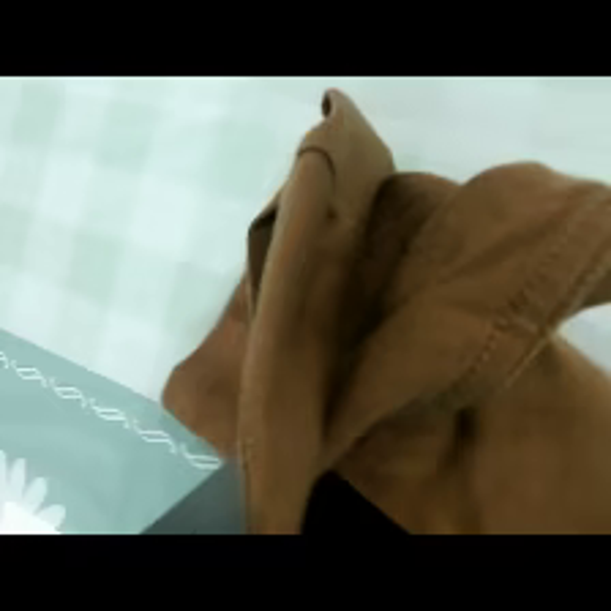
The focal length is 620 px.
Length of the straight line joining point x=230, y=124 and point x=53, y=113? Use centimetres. ~14.3 cm
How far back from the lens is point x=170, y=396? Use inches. Point x=170, y=396 sits about 13.8 in away.
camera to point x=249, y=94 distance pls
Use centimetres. The depth is 34.0 cm.
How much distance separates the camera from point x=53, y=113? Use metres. Depth: 0.415 m.
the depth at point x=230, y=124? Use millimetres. 346 mm or so.
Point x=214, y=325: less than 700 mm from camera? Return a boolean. true
